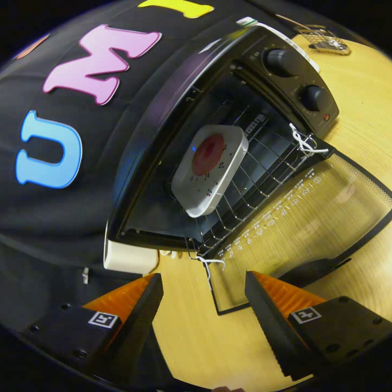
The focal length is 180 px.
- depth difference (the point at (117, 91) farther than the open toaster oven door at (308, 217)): 237 millimetres
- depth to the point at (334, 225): 164 millimetres
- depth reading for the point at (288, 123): 171 millimetres
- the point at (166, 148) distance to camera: 151 millimetres
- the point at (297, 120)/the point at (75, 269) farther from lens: the point at (75, 269)
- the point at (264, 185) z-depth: 226 millimetres
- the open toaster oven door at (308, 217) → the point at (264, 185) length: 78 millimetres
